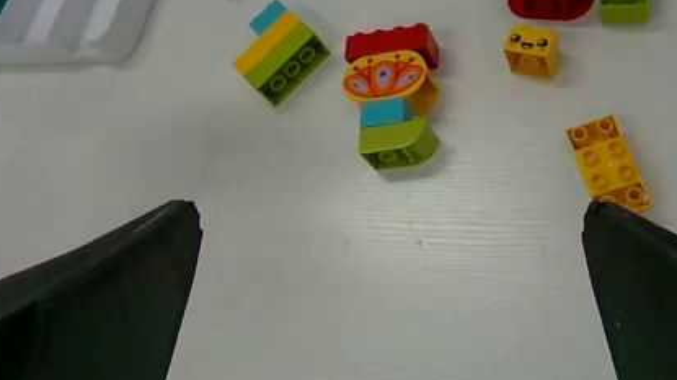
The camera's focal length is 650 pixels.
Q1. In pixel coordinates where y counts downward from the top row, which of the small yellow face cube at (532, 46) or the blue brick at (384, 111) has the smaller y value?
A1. the small yellow face cube

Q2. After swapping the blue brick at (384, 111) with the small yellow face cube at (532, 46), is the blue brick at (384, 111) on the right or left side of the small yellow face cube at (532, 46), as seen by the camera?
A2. right

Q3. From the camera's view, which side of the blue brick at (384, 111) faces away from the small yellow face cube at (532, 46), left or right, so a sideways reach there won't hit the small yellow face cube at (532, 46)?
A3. left

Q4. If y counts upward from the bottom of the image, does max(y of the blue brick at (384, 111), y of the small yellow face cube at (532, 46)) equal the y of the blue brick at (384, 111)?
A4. no

